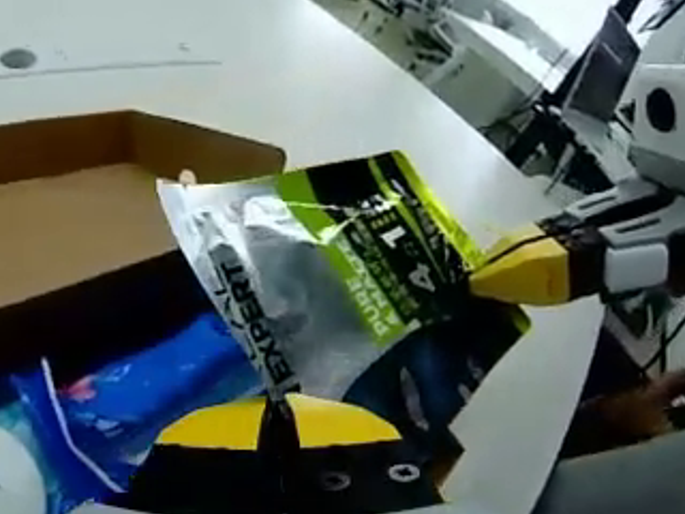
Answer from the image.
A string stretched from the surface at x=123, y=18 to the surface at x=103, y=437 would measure 534 mm.
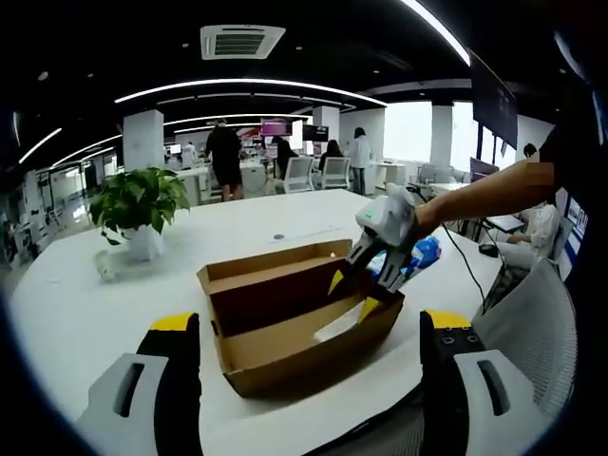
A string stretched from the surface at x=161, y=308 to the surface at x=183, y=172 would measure 3527 mm.
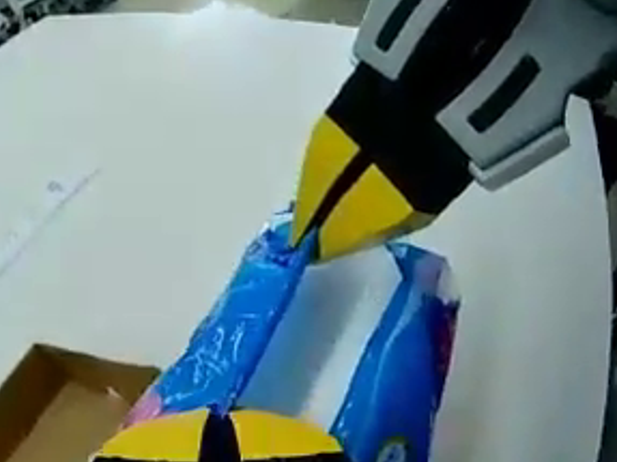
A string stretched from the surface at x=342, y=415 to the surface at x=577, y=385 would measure 284 mm.
